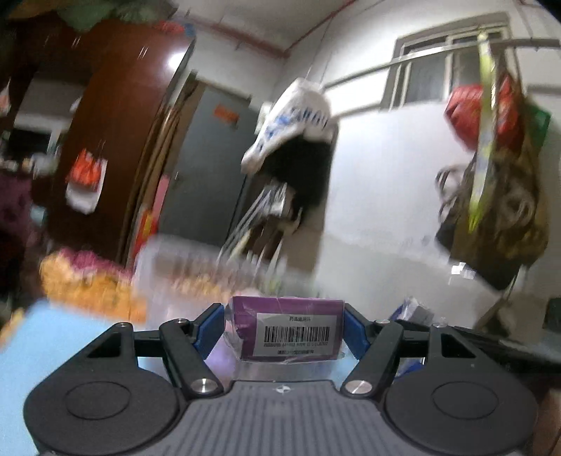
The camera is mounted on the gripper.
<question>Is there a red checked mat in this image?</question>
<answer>Nope</answer>
<question>the depth at the point at 70,232? Use a full sentence.</question>
<answer>The picture puts the point at 70,232 at a depth of 1.73 meters.</answer>
<question>Give a pixel on a purple box, and its distance along the optical axis in m. Write "n/a" for anything that's not in the picture.</question>
<answer>288,330, 0.12 meters</answer>
